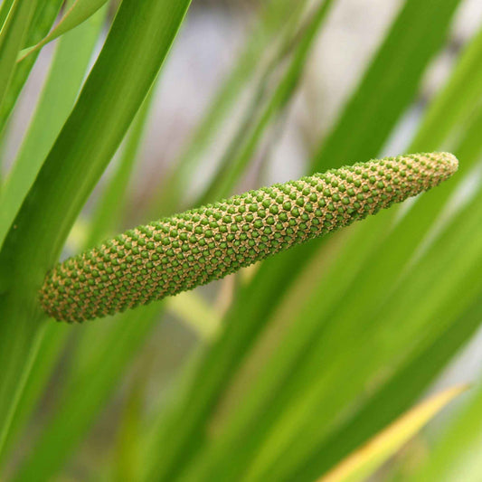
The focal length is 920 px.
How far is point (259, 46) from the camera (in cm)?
27.0
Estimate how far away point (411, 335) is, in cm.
21.5
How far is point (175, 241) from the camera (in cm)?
13.9
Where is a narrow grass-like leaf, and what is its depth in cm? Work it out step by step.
Position in the image: (294, 261)
Edge pixels: (178, 428), (446, 4)
Apparent span = √((446 - 178)² + (428 - 4)²) = 502 px
Actual span ≈ 11.0 cm
Distance from the camera = focal length × actual span / apparent span = 920 × 11.0 / 502 = 20.2 cm
